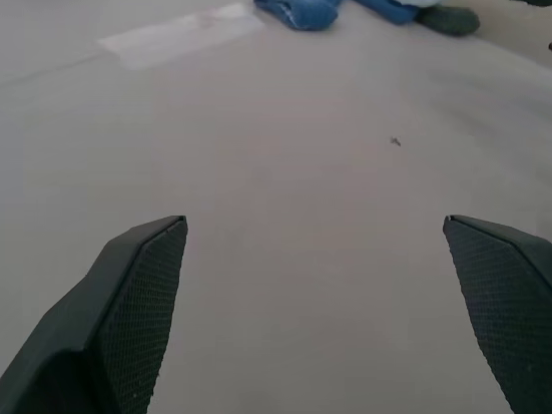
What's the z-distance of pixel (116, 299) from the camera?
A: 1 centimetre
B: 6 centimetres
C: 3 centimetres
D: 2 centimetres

B

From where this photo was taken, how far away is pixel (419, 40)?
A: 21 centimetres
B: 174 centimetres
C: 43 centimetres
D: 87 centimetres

C

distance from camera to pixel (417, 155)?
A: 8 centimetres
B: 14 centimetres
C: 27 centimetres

C

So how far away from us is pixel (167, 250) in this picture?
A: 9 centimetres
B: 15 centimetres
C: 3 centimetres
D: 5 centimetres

A

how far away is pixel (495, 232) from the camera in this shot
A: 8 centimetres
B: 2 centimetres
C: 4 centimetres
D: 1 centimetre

A

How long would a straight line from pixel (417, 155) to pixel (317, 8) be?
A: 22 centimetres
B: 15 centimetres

A

